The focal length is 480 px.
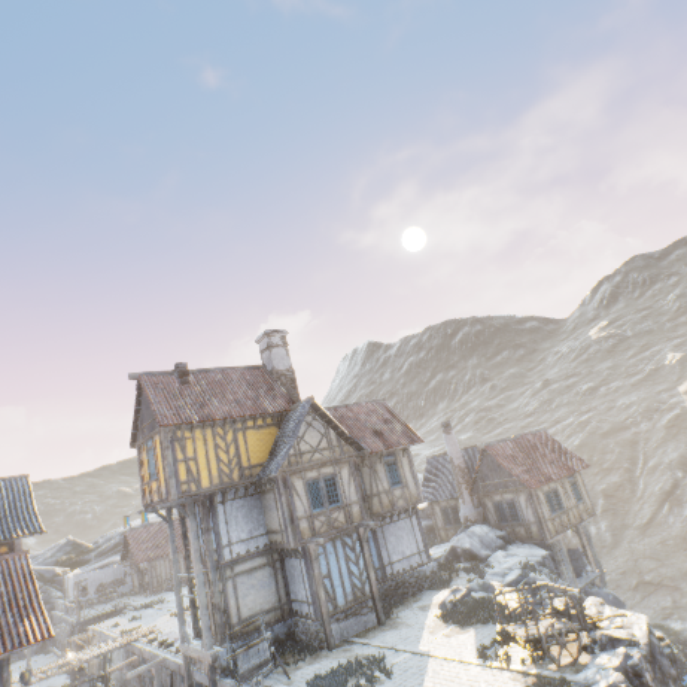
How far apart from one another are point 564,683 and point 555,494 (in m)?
19.6

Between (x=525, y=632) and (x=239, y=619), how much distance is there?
11.8 m

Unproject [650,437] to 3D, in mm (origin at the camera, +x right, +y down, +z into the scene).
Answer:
(37692, 11623, 60739)

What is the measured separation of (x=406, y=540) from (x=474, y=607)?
626cm

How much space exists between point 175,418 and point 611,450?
5862cm

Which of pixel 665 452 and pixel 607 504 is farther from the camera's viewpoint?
pixel 665 452

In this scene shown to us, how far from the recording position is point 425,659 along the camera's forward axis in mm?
16497

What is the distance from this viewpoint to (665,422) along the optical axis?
201 ft

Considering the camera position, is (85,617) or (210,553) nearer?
(210,553)

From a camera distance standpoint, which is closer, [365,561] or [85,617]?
[365,561]

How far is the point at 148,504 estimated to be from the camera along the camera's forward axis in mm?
21731

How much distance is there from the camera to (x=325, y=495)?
21790mm

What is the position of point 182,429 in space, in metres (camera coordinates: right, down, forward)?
(-7.02, 3.78, 20.61)

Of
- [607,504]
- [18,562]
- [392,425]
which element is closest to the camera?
[18,562]

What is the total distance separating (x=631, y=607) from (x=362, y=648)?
31.5m

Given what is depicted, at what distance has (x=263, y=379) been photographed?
2571cm

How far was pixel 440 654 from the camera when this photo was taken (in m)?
16.4

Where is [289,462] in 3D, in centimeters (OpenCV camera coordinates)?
(-244, 534, 2143)

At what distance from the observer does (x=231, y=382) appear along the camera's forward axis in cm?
2447

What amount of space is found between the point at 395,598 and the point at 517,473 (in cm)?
1131

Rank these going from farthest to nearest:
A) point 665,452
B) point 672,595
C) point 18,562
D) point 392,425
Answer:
point 665,452, point 672,595, point 392,425, point 18,562

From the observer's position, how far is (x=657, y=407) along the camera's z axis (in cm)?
6673

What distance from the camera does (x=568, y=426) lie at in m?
73.5
